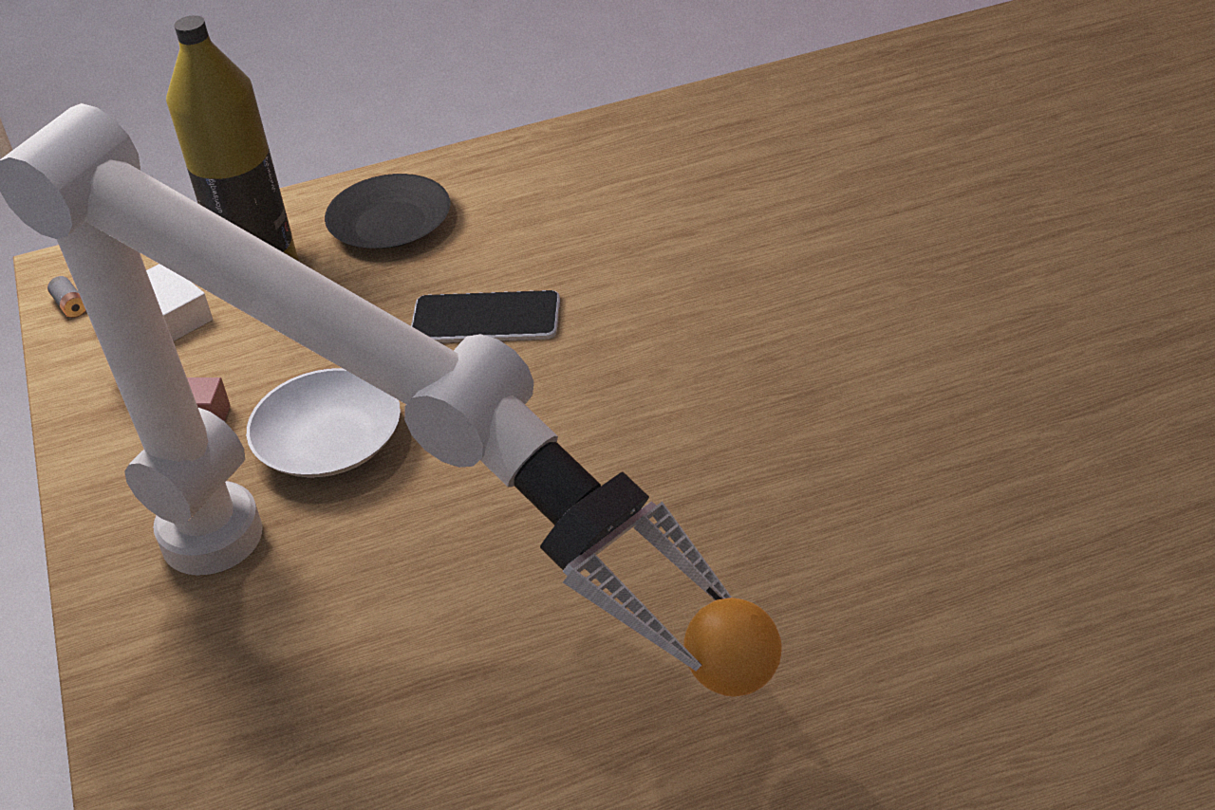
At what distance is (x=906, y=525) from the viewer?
1.41m

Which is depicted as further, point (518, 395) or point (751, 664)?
point (518, 395)

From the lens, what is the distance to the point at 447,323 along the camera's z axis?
1.66 metres

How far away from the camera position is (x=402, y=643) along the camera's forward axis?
135.5 cm

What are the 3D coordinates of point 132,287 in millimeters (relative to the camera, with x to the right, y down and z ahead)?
(-376, -93, 1244)

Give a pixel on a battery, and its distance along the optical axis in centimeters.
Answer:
(66, 296), 171.7 centimeters

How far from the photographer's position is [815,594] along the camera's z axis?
1359 mm

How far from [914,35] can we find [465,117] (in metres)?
1.36

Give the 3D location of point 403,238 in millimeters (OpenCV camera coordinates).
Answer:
(-231, -189, 1784)

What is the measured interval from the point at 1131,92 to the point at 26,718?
1.66m

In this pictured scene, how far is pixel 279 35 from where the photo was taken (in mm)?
3512

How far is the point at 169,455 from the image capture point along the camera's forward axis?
135.2 cm

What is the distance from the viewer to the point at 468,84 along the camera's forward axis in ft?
10.80

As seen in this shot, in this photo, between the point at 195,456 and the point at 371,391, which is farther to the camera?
the point at 371,391

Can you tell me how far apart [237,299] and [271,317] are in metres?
0.03

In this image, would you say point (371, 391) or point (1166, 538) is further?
point (371, 391)

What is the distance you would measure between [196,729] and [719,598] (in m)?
0.46

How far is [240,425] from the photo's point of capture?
1.58m

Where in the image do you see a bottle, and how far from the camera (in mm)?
(225,138), 1601 mm
